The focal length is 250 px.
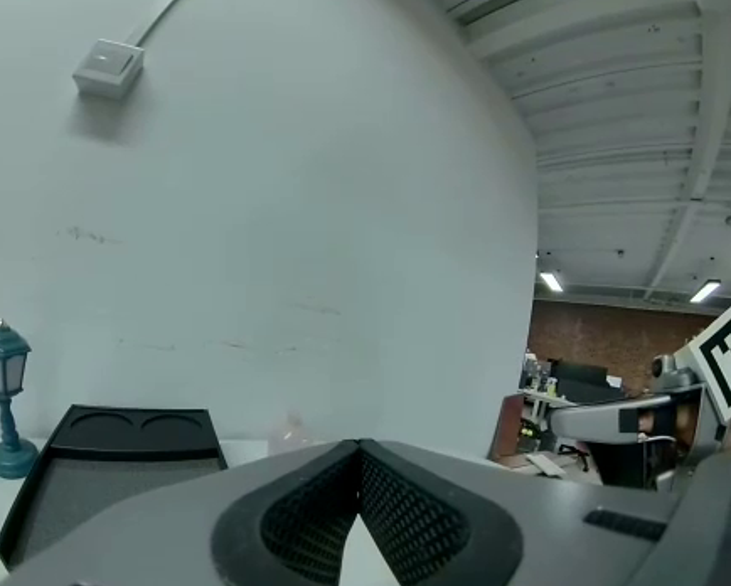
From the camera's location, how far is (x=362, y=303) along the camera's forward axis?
0.580m

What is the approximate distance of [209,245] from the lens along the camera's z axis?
37.0 centimetres

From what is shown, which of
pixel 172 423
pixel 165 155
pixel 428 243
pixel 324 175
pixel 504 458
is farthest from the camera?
pixel 504 458

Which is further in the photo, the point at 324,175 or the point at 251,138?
the point at 324,175

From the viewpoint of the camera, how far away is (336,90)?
514 millimetres

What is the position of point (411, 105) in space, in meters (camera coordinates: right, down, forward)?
(0.145, -0.579, 0.687)

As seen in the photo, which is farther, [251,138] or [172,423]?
[251,138]

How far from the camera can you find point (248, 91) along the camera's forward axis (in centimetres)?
39.0

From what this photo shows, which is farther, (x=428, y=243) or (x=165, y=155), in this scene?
(x=428, y=243)

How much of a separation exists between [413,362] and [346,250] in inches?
15.07

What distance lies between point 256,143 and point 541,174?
2.576 metres

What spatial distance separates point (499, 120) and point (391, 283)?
1.255 metres

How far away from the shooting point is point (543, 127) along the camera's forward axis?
4.975 ft

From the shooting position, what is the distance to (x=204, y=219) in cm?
36.3

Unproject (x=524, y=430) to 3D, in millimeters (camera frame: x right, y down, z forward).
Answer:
(2001, 1659, 2586)

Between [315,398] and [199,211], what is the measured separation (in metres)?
0.421

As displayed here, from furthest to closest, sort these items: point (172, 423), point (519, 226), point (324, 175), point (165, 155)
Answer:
point (519, 226)
point (324, 175)
point (165, 155)
point (172, 423)

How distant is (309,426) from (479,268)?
2.753ft

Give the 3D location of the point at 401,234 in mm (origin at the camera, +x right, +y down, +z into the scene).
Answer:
(95, -154, 660)

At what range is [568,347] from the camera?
4285 mm

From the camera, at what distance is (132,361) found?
28.8 cm

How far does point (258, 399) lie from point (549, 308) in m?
5.918

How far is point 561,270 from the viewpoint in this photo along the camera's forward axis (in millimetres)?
4112
